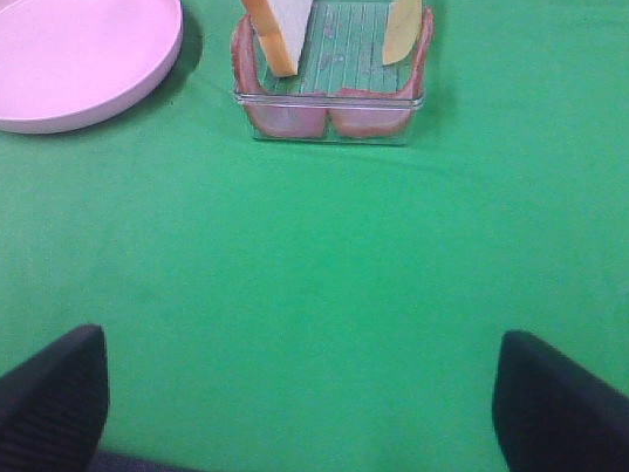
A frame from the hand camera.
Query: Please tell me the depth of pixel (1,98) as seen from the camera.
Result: approx. 0.472 m
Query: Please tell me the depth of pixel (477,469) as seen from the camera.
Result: approx. 0.307 m
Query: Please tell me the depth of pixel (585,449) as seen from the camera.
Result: approx. 0.091 m
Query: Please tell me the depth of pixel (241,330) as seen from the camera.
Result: approx. 0.355 m
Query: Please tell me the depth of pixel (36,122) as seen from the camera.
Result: approx. 0.427 m
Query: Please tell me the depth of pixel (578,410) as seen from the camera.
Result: approx. 0.093 m
